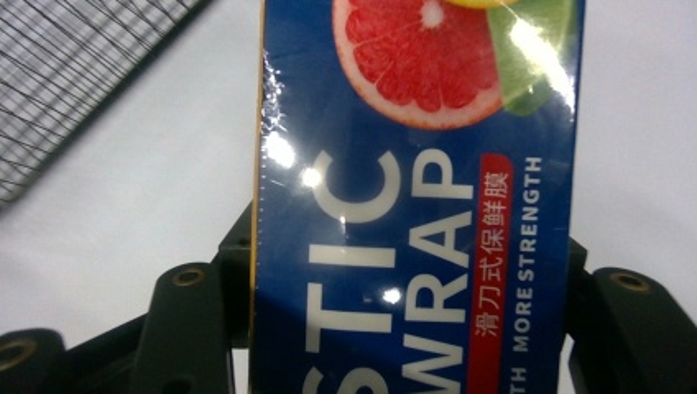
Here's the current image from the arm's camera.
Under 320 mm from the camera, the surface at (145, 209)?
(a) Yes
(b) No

a

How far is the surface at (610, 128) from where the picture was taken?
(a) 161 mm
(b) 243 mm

b

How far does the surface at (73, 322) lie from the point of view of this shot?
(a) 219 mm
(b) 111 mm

a

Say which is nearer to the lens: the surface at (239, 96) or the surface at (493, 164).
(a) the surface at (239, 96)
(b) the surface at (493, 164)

b

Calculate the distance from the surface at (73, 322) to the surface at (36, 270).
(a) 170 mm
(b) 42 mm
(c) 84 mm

b

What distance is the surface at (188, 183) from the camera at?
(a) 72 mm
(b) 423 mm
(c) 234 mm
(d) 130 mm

c

